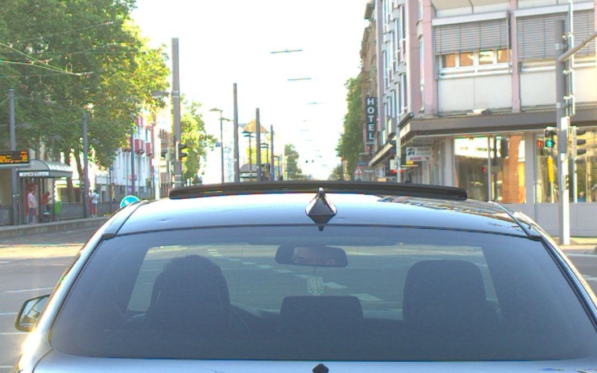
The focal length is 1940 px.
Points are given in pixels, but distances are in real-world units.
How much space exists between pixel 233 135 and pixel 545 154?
1981cm

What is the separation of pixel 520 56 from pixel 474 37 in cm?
493

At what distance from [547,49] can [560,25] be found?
0.86 metres

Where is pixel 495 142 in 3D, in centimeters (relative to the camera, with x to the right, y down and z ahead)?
(719, -158, 7133)

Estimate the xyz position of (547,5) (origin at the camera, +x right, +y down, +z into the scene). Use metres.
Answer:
(7.41, -5.34, 58.18)

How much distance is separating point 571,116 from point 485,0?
505 centimetres

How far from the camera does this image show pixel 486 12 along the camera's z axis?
2356 inches

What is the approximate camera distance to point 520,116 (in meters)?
58.7

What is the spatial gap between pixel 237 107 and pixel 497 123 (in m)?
19.0

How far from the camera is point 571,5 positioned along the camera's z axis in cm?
5759

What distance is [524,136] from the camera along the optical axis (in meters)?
68.1

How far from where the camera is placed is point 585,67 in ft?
183

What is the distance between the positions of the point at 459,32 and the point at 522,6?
2.49 meters

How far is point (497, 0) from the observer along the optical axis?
5974cm

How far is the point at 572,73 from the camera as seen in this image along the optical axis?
2279 inches

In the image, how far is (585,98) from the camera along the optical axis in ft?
179

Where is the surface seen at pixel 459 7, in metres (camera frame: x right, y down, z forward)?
(5.02, -5.56, 60.91)

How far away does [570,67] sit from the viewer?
5797cm
